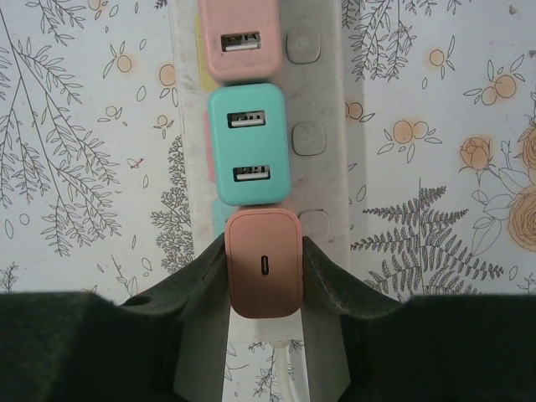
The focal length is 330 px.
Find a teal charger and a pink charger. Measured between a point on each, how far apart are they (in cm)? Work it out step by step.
Teal charger: pixel (246, 113), depth ≈ 11.4 cm
Pink charger: pixel (240, 28), depth ≈ 10.3 cm
Gap in the image plane ≈ 2.4 cm
Depth gap = 11.4 - 10.3 = 1.1 cm
Straight-line distance = √(gap in the image plane² + depth gap²) = √(2.4² + 1.1²) = 2.6 cm
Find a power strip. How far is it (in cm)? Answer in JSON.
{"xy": [313, 91], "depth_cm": 15.1}
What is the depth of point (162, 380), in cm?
6.2
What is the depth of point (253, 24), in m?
0.10
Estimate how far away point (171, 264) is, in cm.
19.5
